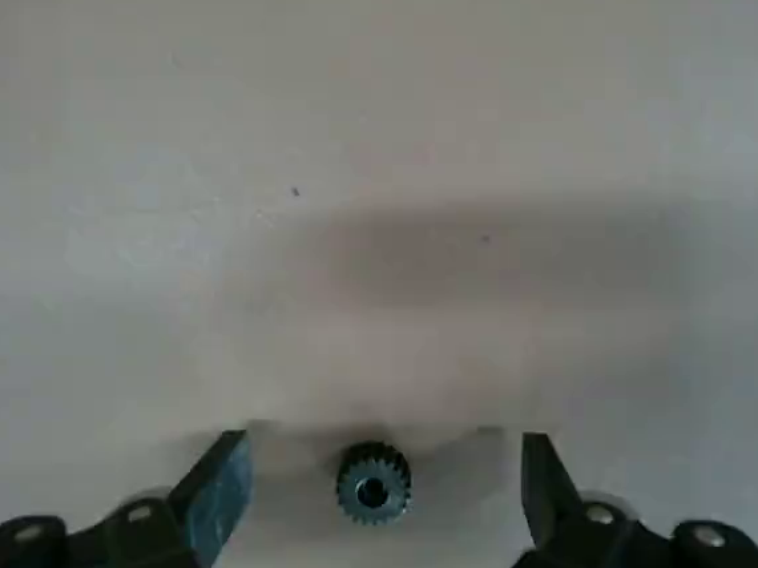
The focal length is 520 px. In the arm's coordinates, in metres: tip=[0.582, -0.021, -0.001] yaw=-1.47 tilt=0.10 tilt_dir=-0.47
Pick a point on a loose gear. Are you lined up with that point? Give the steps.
Loose gear: at (373, 483)
Spot straight below the gripper: (388, 444)
Offset right in the image ~ -0.004 m
Offset up in the image ~ -0.010 m
Image right, in the arm's axes = (cos(yaw), sin(yaw)) = (cos(-1.47), sin(-1.47)) = (0.101, -0.995)
Image up, in the arm's axes = (-sin(yaw), cos(yaw)) = (0.995, 0.101)
Move = offset right * image right + offset up * image up = -0.004 * (0.101, -0.995) + (-0.010) * (0.995, 0.101) = (-0.010, 0.003) m
Goal = tip + move = (0.582, -0.021) + (-0.010, 0.003) = (0.572, -0.018) m
Distance to move = sqrt((-0.010)**2 + 0.003**2) = 0.010 m
Lined up (within 0.02 m)? 0.010 < 0.02, so yes
